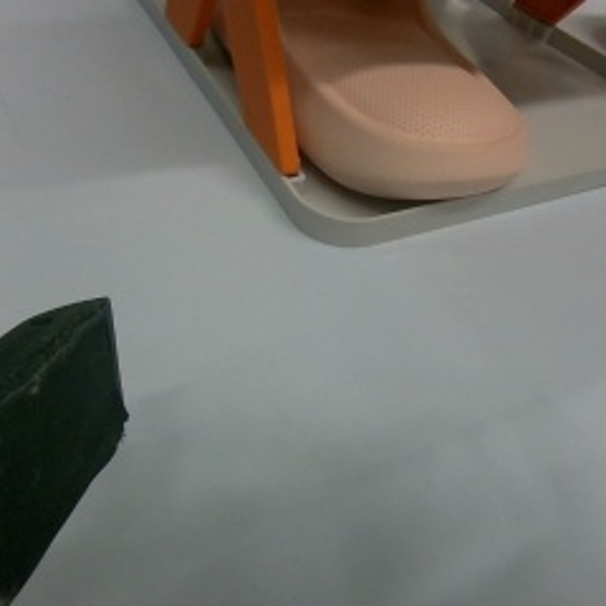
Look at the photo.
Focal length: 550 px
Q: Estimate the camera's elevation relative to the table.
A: about 127 mm
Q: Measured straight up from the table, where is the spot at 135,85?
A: about 0 mm
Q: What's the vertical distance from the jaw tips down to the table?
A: about 40 mm
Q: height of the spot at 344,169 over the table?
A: about 19 mm
